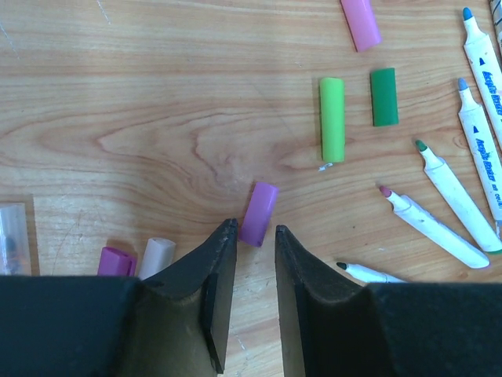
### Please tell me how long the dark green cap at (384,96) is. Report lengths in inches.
1.2 inches, roughly.

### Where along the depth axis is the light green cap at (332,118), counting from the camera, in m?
About 0.154 metres from the camera.

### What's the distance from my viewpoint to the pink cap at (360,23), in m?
Looks like 0.155 metres.

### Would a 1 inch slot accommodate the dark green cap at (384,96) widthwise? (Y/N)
Y

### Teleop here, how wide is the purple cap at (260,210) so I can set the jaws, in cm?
roughly 1.3 centimetres

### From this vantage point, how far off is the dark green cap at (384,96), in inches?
The camera is 6.5 inches from the dark green cap at (384,96).

